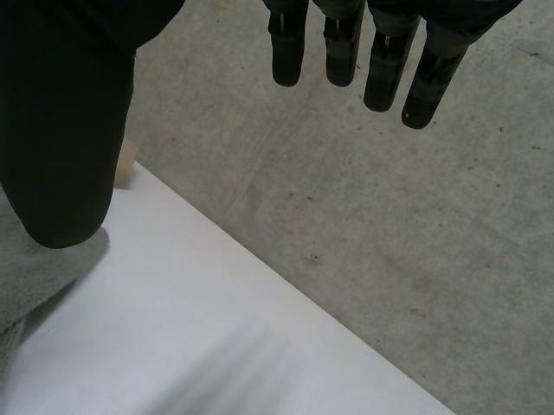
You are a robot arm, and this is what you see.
Tell me whether pixel (69, 266) is closer to the camera than pixel (208, 253).
Options: Yes | No
Yes
At what distance from the camera does pixel (551, 268) appear?
Options: 258.9 cm | 54.0 cm | 153.5 cm | 91.0 cm
54.0 cm
Work out how far pixel (424, 220) is from the camera's viewpoint.
Options: 20.8 cm | 60.5 cm | 35.5 cm
60.5 cm
Find the distance between pixel (467, 296) and the camera.
Options: 32.9 cm | 58.6 cm | 185.8 cm | 104.4 cm
58.6 cm
